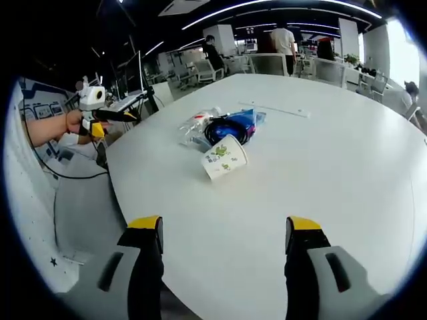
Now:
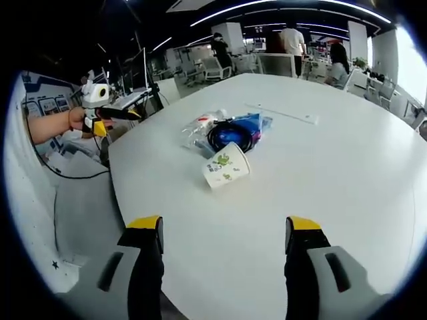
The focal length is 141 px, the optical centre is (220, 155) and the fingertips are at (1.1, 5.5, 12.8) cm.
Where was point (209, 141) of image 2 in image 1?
[206, 136]
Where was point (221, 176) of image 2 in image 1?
[220, 166]
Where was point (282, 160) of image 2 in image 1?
[278, 151]
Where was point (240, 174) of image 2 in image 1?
[238, 164]
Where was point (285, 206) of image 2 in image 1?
[282, 201]
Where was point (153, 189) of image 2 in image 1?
[152, 187]
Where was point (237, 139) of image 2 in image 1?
[233, 133]
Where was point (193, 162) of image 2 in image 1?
[190, 157]
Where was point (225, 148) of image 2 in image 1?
[222, 140]
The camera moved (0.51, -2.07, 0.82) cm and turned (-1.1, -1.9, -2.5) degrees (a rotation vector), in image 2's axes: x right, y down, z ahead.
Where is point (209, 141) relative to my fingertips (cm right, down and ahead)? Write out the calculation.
Same point in image 1: (206, 136)
Lens distortion: small
Without the rotation = (206, 136) rotated by (1.1, 1.9, 2.5) degrees = (212, 133)
Parallax in y = 133 - 141 = -8 px, too small to triangulate
Depth by eye ≈ 35.9 cm
Right of the camera = (x - centre x) × depth / focal length = (209 - 220) × 35.9 / 141 = -2.8 cm
Down from the camera = (y - centre y) × depth / focal length = (141 - 155) × 35.9 / 141 = -3.6 cm
From the fingertips = (right, down, depth) - fingertips = (-2.8, -3.6, 35.9) - (1.1, 5.5, 12.8) = (-3.9, -9.1, 23.1) cm
Between the fingers? no
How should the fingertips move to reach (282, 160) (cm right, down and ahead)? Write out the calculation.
Same point in image 1: (278, 151)
Lens distortion: small
Without the rotation = (278, 151) rotated by (1.1, 1.9, 2.5) degrees = (284, 151)
Parallax in y = 151 - 160 = -9 px, too small to triangulate
Depth by eye ≈ 29.9 cm
Right of the camera ≈ 14.1 cm
Down from the camera ≈ 1.0 cm
From the fingertips = (right, down, depth) - fingertips = (14.1, 1.0, 29.9) - (1.1, 5.5, 12.8) = (13.0, -4.5, 17.1) cm
Between the fingers? no
